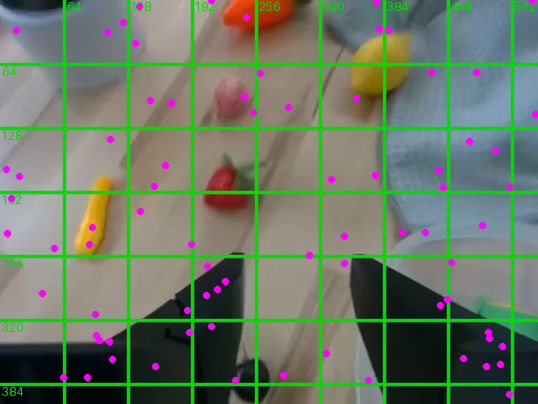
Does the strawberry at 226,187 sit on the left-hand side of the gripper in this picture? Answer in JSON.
{"estimate": true}

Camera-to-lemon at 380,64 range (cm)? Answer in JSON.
{"estimate_cm": 28.4}

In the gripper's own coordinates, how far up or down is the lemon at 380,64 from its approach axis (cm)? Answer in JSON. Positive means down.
{"down_cm": -6.2}

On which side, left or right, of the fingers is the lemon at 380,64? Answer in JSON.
{"estimate": "right"}

